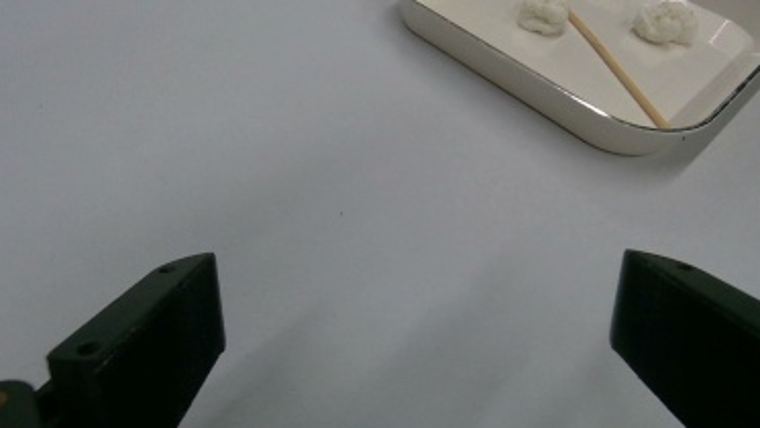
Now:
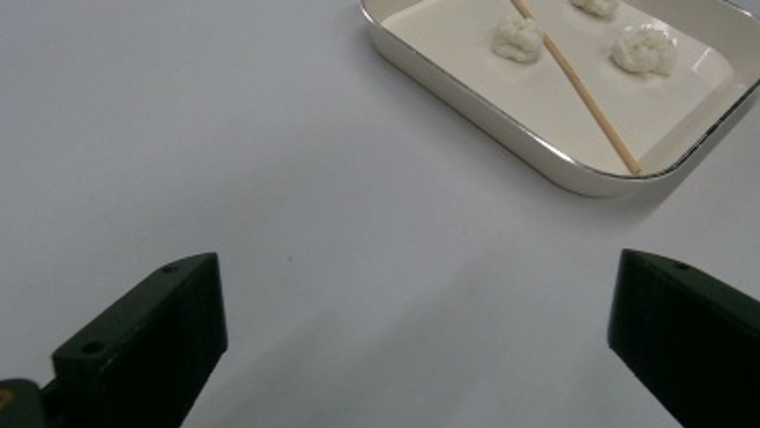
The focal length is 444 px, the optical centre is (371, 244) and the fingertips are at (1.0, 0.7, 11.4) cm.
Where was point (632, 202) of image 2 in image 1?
[662, 162]
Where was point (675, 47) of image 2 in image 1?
[696, 18]
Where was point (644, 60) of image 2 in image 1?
[668, 29]
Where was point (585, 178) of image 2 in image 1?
[621, 133]
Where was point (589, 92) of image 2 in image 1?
[615, 60]
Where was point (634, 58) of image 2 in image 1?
[657, 28]
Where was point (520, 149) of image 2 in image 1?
[554, 112]
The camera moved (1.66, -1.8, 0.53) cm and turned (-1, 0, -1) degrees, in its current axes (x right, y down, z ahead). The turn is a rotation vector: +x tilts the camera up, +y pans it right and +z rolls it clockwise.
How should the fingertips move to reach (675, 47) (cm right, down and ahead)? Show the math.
Match in image 1: (696, 18)
Lens distortion: small
Without the rotation = (696, 18) rotated by (1, 0, 1) degrees = (703, 14)
Disparity in y = 14 − 47 = -33 px
Pixels from centre = 14 − 244 = -230 px
Depth = (focal length × move down − pixels from centre × move ahead) / disparity = (444 × (-1.8) − (-230) × 0.53) / (-33) = (-799.2 − (-121.9)) / (-33) = -677.3 / (-33) = 20.5 cm
Right of the camera ≈ 14.2 cm
Down from the camera ≈ -9.2 cm
From the fingertips = (right, down, depth) − fingertips = (14.2, -9.2, 20.5) − (1.0, 0.7, 11.4) = (13.2, -9.9, 9.1) cm
Is that point where the fingertips would close? no
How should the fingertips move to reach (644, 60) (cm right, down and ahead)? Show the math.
Match in image 1: (668, 29)
Lens distortion: small
Without the rotation = (668, 29) rotated by (1, 0, 1) degrees = (674, 25)
Disparity in y = 25 − 60 = -35 px
Pixels from centre = 25 − 244 = -219 px
Depth = (focal length × move down − pixels from centre × move ahead) / disparity = (444 × (-1.8) − (-219) × 0.53) / (-35) = (-799.2 − (-116.07)) / (-35) = -683.13 / (-35) = 19.5 cm
Right of the camera ≈ 12.2 cm
Down from the camera ≈ -8.2 cm
From the fingertips = (right, down, depth) − fingertips = (12.2, -8.2, 19.5) − (1.0, 0.7, 11.4) = (11.2, -8.9, 8.1) cm
Is that point where the fingertips would close? no
